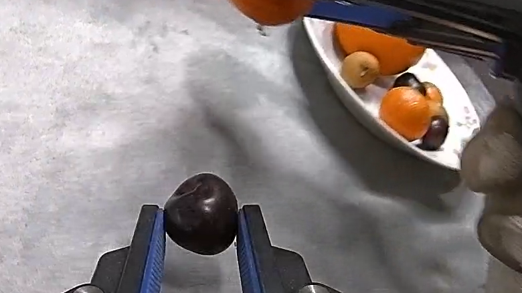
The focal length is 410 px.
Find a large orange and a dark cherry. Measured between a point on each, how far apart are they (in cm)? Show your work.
Large orange: pixel (270, 9), depth ≈ 16.0 cm
Dark cherry: pixel (203, 209), depth ≈ 11.4 cm
Difference across the image ≈ 7.3 cm
Depth difference = 16.0 − 11.4 = 4.6 cm
Total distance = √(difference across the image² + depth difference²) = √(7.3² + 4.6²) = 8.6 cm
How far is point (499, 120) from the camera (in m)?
0.117
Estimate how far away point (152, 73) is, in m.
0.205
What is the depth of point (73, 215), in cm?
14.0
